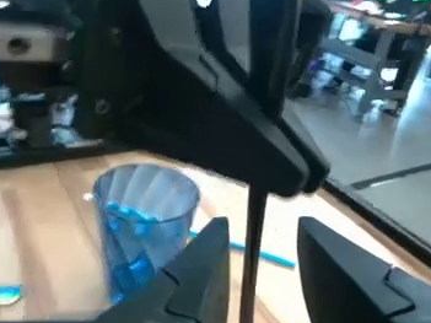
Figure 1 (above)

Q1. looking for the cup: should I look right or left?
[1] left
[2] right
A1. 1

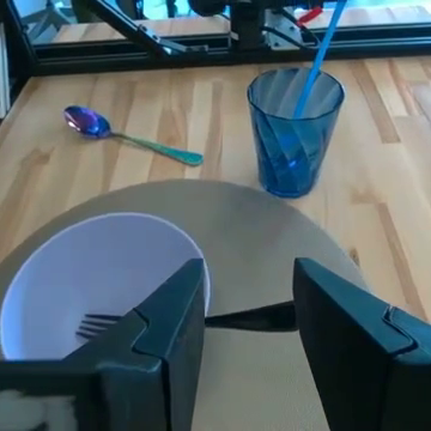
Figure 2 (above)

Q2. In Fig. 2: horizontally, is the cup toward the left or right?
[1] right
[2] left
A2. 1

